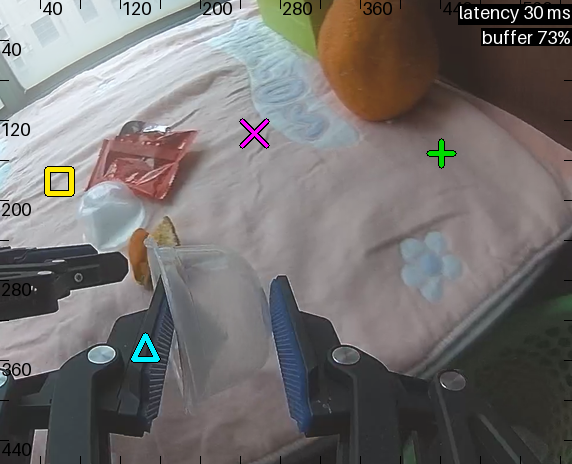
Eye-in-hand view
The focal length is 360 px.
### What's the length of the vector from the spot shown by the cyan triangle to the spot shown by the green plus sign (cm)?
25.0

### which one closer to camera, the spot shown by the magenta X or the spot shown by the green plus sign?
spot shown by the green plus sign

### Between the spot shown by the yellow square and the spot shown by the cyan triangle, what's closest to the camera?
spot shown by the cyan triangle

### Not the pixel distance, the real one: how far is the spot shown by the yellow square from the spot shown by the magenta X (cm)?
23.7

